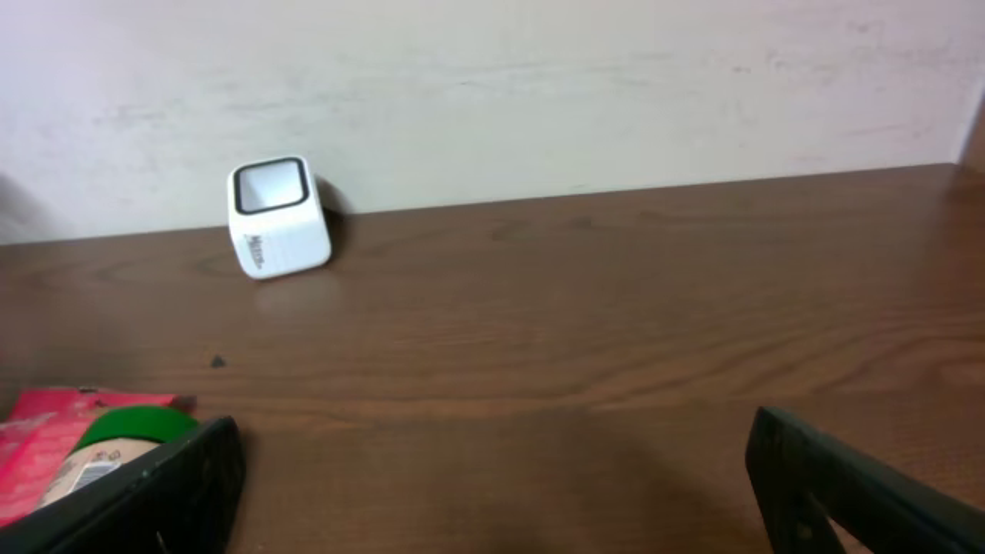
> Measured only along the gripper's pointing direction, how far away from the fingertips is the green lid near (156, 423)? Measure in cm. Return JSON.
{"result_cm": 12.4}
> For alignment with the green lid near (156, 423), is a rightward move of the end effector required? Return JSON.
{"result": false}
